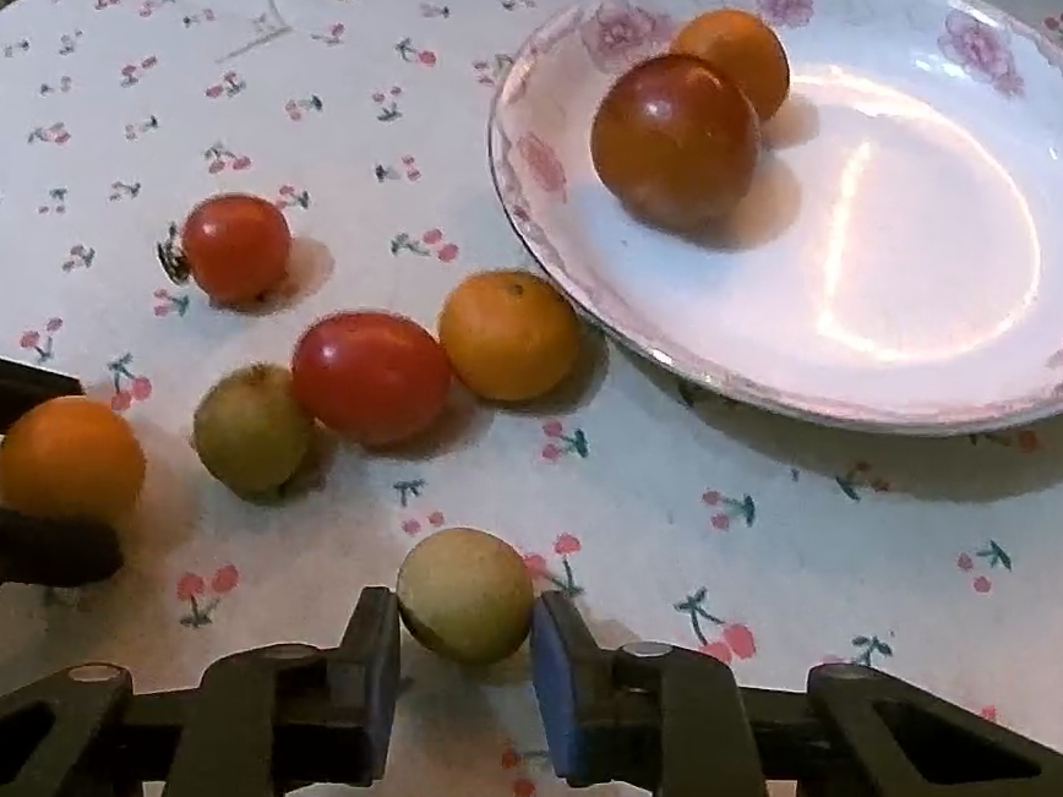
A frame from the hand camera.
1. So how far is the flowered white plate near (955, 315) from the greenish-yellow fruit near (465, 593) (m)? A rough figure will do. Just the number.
0.14
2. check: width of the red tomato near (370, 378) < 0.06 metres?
yes
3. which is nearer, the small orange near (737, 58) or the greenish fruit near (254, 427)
greenish fruit
